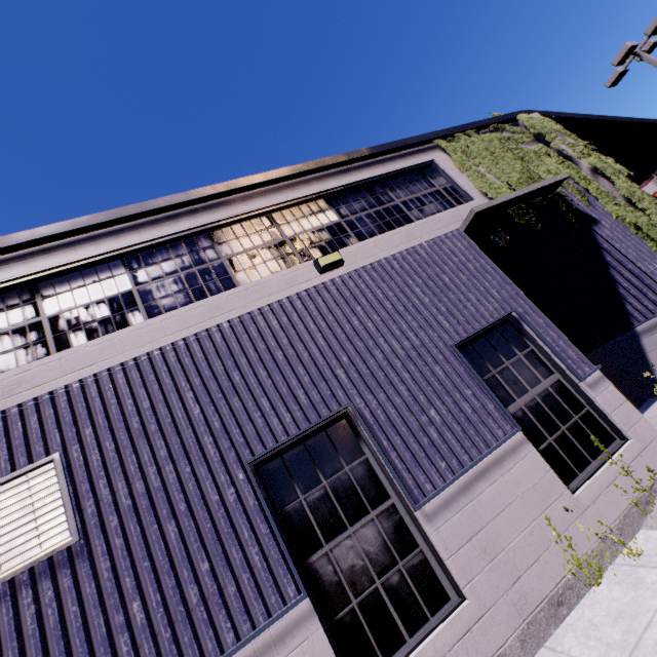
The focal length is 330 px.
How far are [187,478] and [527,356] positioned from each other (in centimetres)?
545

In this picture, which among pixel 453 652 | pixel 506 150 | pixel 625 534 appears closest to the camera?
pixel 453 652

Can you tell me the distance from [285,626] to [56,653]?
210 centimetres

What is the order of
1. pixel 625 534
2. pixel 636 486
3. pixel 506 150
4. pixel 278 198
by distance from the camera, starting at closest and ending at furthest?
pixel 625 534 → pixel 636 486 → pixel 278 198 → pixel 506 150

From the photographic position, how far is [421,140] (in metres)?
7.87

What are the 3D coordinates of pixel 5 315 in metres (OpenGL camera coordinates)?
(-4.59, 0.18, -4.67)

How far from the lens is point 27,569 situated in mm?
3271

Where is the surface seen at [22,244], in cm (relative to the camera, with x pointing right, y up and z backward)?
(-468, 128, -502)

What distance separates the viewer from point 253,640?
3.26m

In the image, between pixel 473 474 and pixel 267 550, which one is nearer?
pixel 267 550

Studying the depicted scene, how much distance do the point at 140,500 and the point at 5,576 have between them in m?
1.24

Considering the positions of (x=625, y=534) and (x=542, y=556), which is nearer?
(x=542, y=556)

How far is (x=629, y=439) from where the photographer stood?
16.2ft

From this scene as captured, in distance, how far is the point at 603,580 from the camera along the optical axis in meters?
3.88

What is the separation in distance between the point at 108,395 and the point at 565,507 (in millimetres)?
6017

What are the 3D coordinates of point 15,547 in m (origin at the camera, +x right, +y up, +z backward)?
(-3.17, -2.23, -3.34)

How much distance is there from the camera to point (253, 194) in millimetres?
6352

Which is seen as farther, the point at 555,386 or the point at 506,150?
the point at 506,150

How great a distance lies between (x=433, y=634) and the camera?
3473mm

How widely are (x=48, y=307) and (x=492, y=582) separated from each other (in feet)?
22.5

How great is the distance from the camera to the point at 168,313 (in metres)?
4.87

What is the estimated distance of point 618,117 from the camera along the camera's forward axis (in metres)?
9.92

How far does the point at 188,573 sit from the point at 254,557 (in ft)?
2.21
